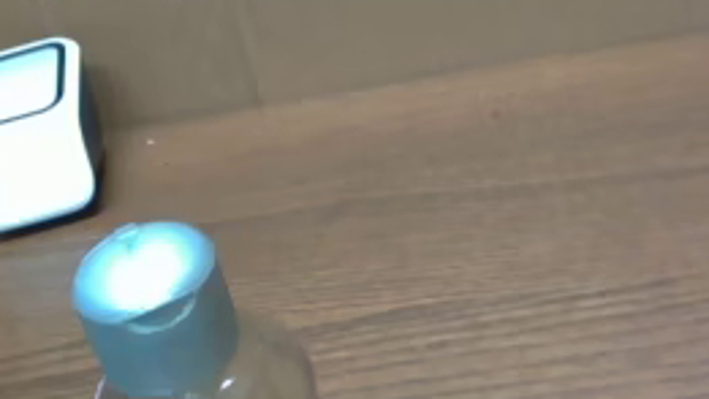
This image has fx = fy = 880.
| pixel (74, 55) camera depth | 57.6 centimeters |
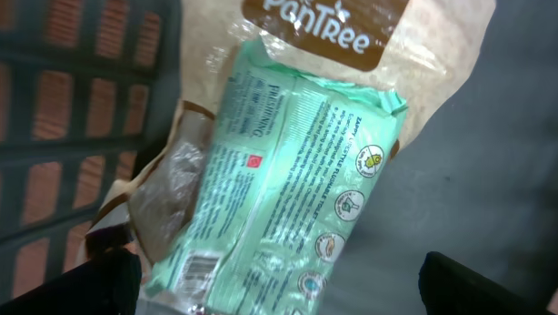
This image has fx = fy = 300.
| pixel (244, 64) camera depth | 10.9 centimeters |
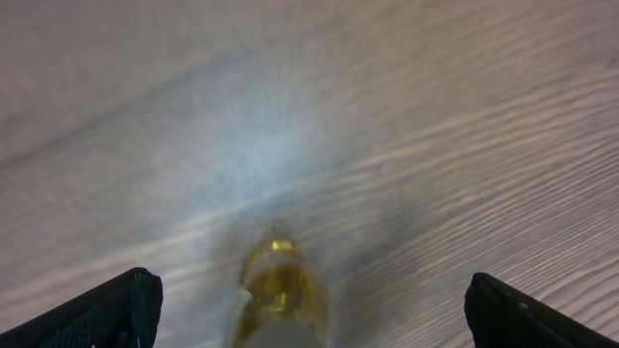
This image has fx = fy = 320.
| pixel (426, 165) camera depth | 27.4 centimeters |
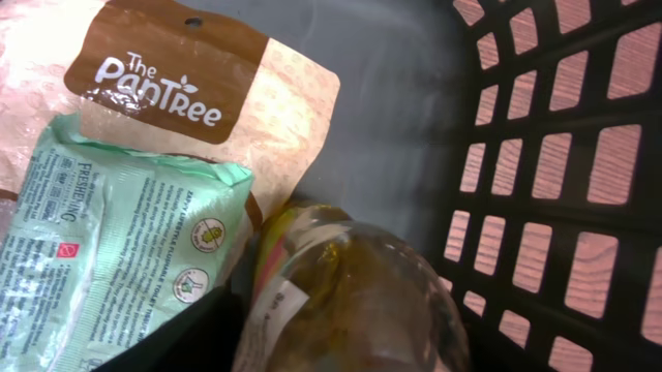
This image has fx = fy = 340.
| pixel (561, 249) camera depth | 11.8 centimeters |
